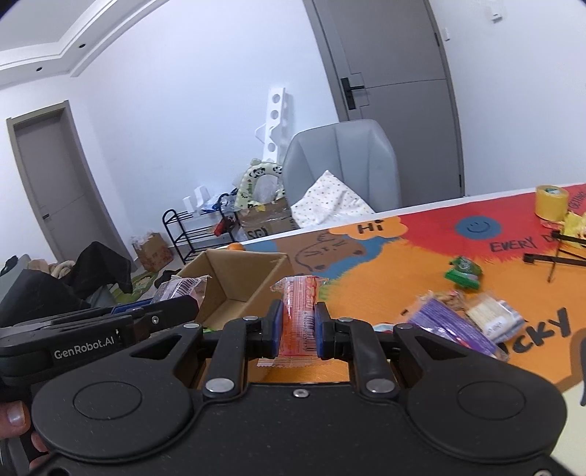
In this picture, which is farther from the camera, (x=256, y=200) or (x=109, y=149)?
(x=109, y=149)

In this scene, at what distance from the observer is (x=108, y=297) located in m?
1.38

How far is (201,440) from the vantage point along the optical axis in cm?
3.9

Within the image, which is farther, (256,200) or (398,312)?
(256,200)

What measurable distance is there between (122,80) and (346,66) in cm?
194.3

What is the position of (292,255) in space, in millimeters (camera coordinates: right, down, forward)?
(-17, 27, 546)

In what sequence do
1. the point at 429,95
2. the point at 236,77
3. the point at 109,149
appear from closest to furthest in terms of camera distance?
the point at 429,95 < the point at 236,77 < the point at 109,149

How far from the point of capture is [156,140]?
6.658ft

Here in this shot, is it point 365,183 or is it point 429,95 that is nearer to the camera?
point 365,183

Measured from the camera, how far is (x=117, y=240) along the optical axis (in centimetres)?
240.4

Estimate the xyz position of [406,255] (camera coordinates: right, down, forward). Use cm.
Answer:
(17.7, 2.3, 43.7)

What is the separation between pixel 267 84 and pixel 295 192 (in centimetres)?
113.1

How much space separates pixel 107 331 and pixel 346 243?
0.46 meters

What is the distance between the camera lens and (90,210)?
219.6 cm

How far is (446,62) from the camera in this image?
4.648 ft

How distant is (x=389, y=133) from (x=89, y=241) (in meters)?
2.88

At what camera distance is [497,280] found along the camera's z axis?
316mm

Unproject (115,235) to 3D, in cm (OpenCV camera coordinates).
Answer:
(-192.9, -6.5, 238.4)

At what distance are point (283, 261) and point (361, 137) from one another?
864mm

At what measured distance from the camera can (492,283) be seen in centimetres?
31.5

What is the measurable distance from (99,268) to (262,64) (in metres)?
1.74

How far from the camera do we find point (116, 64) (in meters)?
1.67

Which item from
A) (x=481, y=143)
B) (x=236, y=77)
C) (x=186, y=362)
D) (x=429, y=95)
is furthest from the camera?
(x=236, y=77)
